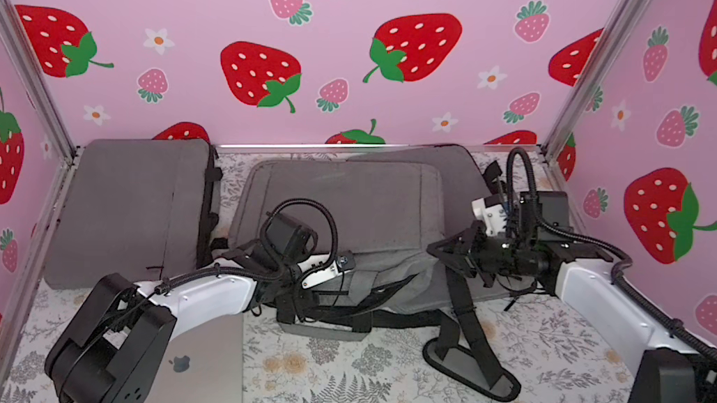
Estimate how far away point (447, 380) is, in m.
0.883
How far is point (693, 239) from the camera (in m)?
0.843
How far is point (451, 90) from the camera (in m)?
1.153
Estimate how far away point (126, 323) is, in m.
0.542
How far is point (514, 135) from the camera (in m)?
1.239
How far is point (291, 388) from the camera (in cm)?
88.0
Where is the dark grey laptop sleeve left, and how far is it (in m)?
(122, 192), 1.201 m
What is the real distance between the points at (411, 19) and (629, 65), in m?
0.439
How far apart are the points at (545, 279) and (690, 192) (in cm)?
40.3
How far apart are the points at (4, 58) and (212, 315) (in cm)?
75.4
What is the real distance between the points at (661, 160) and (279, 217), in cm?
70.9
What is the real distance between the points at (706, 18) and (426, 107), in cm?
51.4
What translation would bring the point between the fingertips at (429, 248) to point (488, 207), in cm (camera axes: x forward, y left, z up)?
-3.0, -8.9, 7.1
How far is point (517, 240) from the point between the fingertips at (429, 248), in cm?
15.0
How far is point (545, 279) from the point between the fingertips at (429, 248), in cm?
23.5
